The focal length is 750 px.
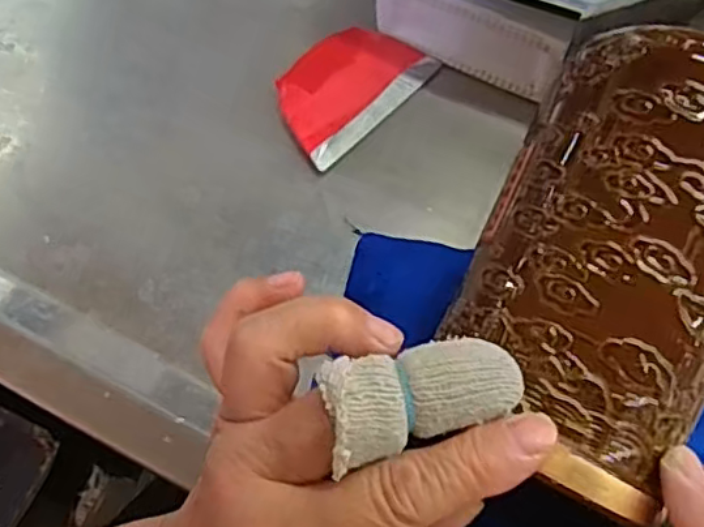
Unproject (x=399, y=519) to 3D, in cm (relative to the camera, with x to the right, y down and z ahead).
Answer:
(1.2, 6.7, 19.7)

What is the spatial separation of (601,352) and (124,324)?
227 mm

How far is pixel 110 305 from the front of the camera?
1.181 feet

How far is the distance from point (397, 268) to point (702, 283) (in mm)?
137

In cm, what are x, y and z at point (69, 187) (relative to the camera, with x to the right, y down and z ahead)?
(-25.8, -7.0, 68.8)

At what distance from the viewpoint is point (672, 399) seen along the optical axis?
221 mm

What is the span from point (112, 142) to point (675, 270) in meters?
0.578

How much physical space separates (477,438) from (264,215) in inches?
8.03

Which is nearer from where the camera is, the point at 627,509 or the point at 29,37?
the point at 627,509

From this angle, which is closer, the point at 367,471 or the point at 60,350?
the point at 367,471

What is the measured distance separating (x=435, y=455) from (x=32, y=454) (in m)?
0.609

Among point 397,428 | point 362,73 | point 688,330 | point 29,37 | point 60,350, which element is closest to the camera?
point 397,428

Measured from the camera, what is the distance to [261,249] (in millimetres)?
369

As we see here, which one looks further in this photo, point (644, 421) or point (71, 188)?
point (71, 188)

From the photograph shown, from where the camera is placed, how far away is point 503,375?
209mm

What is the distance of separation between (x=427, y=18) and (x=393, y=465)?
0.882ft

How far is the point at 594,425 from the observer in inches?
8.47

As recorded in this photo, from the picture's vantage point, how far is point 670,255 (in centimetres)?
22.1

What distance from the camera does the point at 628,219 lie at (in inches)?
8.80

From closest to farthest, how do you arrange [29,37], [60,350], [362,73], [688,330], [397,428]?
1. [397,428]
2. [688,330]
3. [60,350]
4. [362,73]
5. [29,37]

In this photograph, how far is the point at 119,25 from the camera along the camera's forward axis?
0.674 meters

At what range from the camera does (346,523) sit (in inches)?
7.85

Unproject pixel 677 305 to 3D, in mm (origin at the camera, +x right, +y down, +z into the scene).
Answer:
(95, 12, 220)
